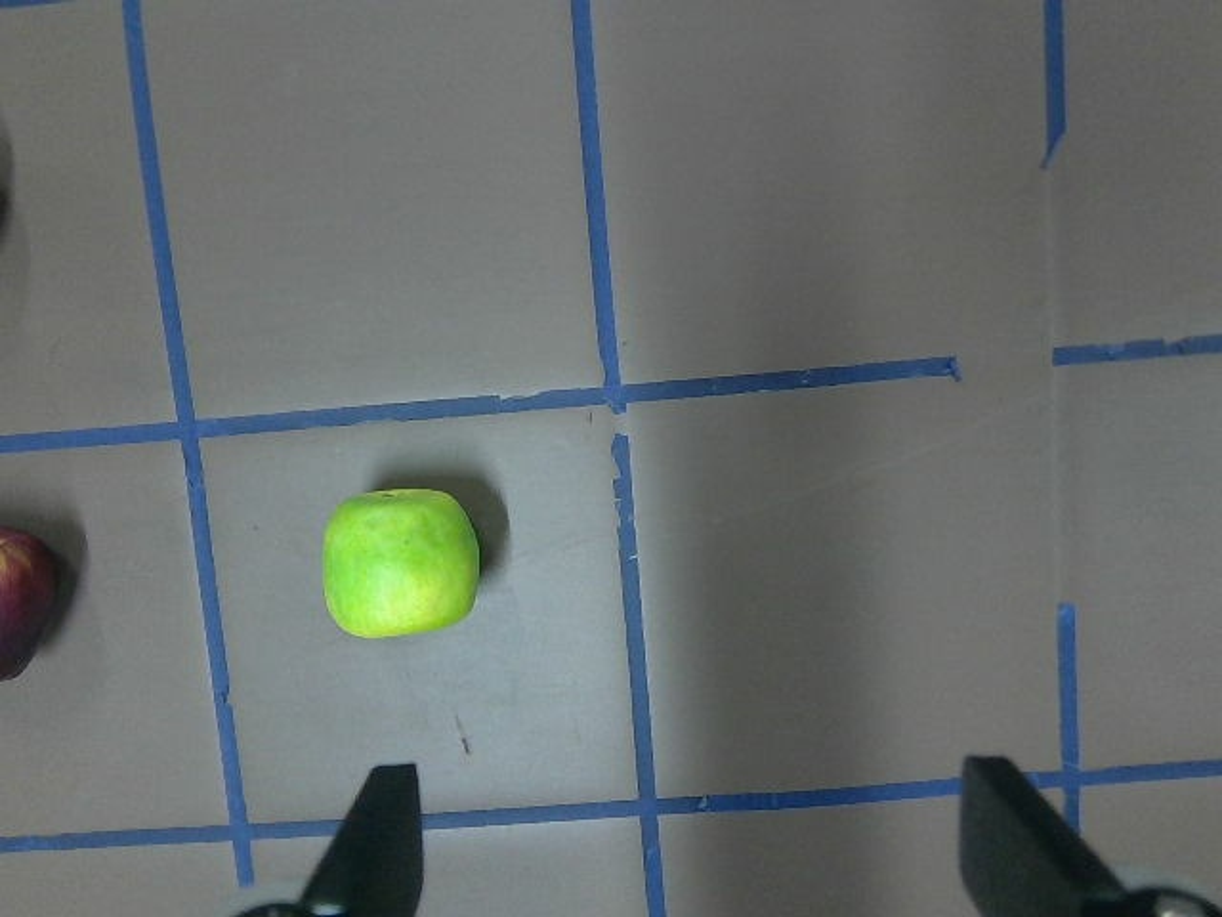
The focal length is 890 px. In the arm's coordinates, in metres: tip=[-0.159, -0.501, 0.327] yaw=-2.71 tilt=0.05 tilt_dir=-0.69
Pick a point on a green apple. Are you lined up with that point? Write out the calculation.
Green apple: at (401, 549)
Where the gripper would land: (657, 525)
Gap right in the image ≈ -0.124 m
Gap up in the image ≈ 0.001 m
Image right, in the arm's axes = (cos(yaw), sin(yaw)) = (cos(-2.71), sin(-2.71)) = (-0.908, -0.418)
Image up, in the arm's axes = (-sin(yaw), cos(yaw)) = (0.418, -0.908)
Move = gap right × image right + gap up × image up = -0.124 × (-0.908, -0.418) + 0.001 × (0.418, -0.908) = (0.113, 0.051) m
Goal = tip + move = (-0.159, -0.501) + (0.113, 0.051) = (-0.046, -0.450) m
Distance to move = √(0.113² + 0.051²) = 0.124 m
Lined up (within 0.02 m)? 0.124 ≥ 0.02, so no
